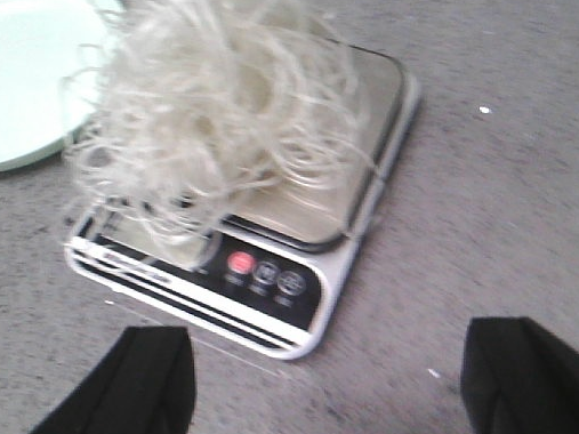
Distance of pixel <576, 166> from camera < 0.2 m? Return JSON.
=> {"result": false}
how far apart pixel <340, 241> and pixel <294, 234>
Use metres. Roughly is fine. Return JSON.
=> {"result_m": 0.03}
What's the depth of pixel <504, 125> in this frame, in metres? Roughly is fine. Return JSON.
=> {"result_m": 0.37}
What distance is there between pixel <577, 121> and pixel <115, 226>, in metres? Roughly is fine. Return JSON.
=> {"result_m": 0.30}
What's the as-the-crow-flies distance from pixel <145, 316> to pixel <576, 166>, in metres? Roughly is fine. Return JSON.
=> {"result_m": 0.28}
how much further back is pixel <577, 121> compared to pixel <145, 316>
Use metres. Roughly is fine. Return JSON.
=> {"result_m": 0.05}
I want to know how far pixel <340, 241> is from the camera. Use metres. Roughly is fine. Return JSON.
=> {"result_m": 0.31}
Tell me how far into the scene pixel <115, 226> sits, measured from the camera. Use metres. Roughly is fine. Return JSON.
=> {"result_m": 0.32}
